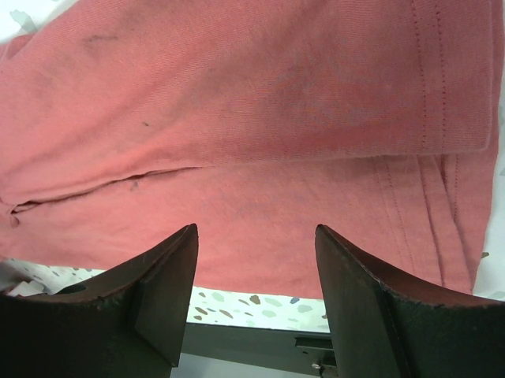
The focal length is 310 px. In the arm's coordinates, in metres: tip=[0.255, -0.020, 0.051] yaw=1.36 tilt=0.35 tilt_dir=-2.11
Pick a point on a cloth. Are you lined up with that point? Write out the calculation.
Cloth: at (258, 121)
Spot straight below the gripper: (281, 175)
Offset right in the picture ≈ -0.013 m
Offset up in the picture ≈ 0.033 m
Picture right, in the arm's axes = (cos(yaw), sin(yaw)) = (cos(1.36), sin(1.36)) = (0.209, 0.978)
Picture up, in the arm's axes = (-sin(yaw), cos(yaw)) = (-0.978, 0.209)
Move = offset right × picture right + offset up × picture up = -0.013 × (0.209, 0.978) + 0.033 × (-0.978, 0.209) = (-0.035, -0.006) m
Target = tip + move = (0.255, -0.020) + (-0.035, -0.006) = (0.220, -0.026) m
Length of the move = √((-0.035)² + (-0.006)²) = 0.036 m
Lined up (within 0.02 m)? 0.036 ≥ 0.02, so no
